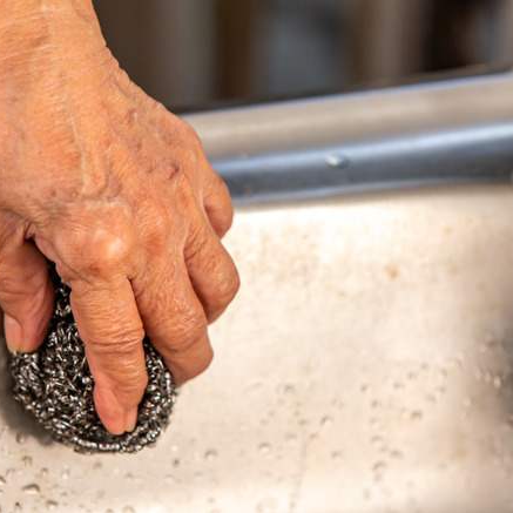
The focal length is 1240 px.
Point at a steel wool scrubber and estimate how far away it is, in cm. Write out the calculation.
Pixel: (73, 389)
Edge pixels: (17, 353), (153, 440)
Size in pixels = sqrt((153 - 17)^2 + (440 - 353)^2) = 161 px
Actual size ≈ 6.3 cm
Distance = focal length * actual size / size in pixels = 1240 * 6.3 / 161 = 48.5 cm
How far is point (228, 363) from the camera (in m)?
0.545
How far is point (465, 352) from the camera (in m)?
0.576
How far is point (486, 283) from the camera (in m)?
0.577
